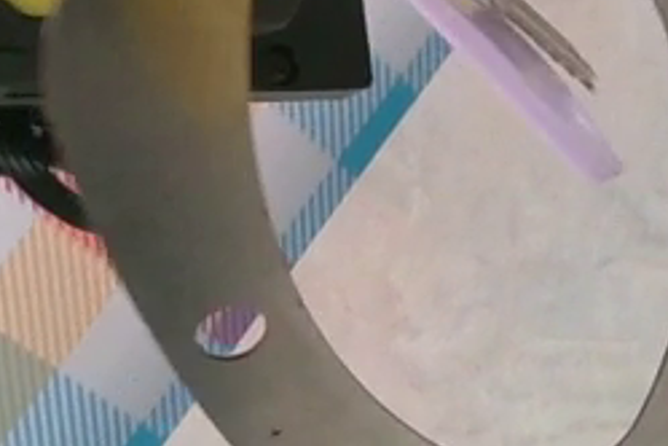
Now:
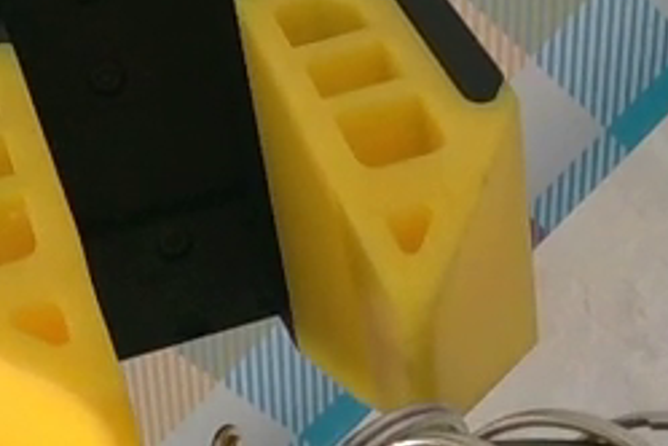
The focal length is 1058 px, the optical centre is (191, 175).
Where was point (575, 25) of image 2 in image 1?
hidden
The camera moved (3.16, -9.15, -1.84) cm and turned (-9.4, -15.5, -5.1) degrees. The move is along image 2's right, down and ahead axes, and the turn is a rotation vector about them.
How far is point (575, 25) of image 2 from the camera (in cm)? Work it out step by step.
Same point in image 1: hidden, so can't triangulate
Estimated depth ≈ 76.9 cm
